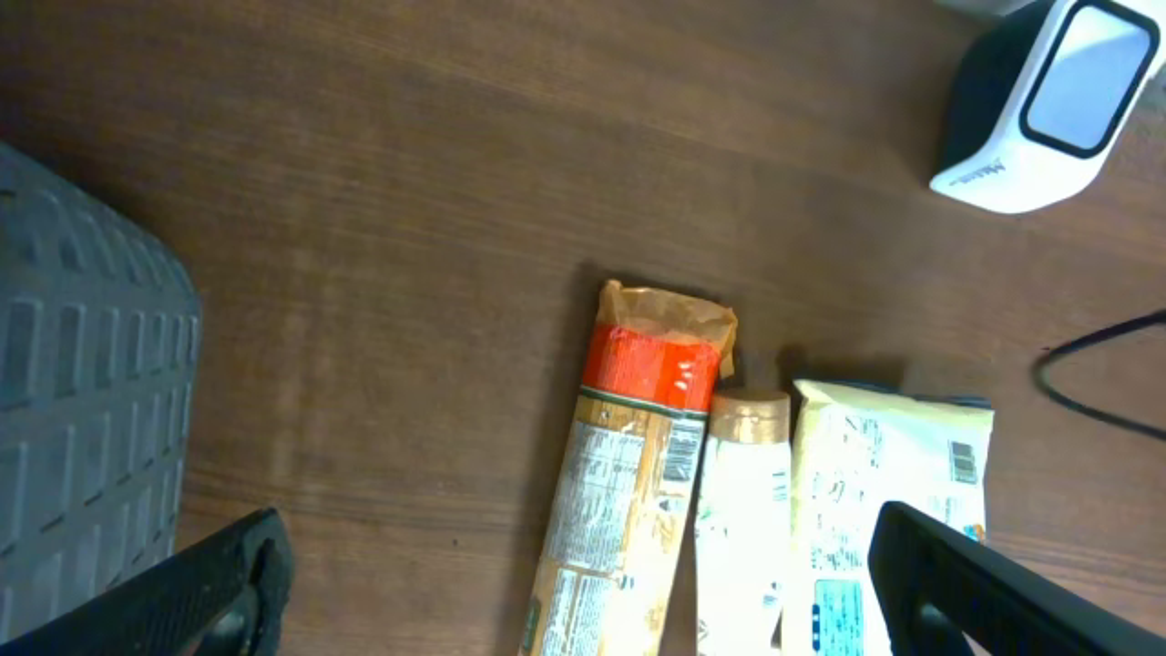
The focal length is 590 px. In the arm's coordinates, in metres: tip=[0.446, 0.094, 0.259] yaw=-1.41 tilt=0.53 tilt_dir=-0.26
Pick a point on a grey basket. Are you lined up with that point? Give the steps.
Grey basket: pixel (99, 299)
Going straight down, the gripper lands at: (480, 394)
Offset right in the image ≈ -0.130 m
Offset up in the image ≈ 0.043 m
Image right, in the arm's axes = (cos(yaw), sin(yaw)) = (cos(-1.41), sin(-1.41)) = (0.160, -0.987)
Image up, in the arm's axes = (-sin(yaw), cos(yaw)) = (0.987, 0.160)
Move = offset right × image right + offset up × image up = -0.130 × (0.160, -0.987) + 0.043 × (0.987, 0.160) = (0.022, 0.135) m
Target = tip + move = (0.446, 0.094) + (0.022, 0.135) = (0.468, 0.229) m
Distance to move = √(0.022² + 0.135²) = 0.137 m
Lined up (within 0.02 m)? 0.137 ≥ 0.02, so no
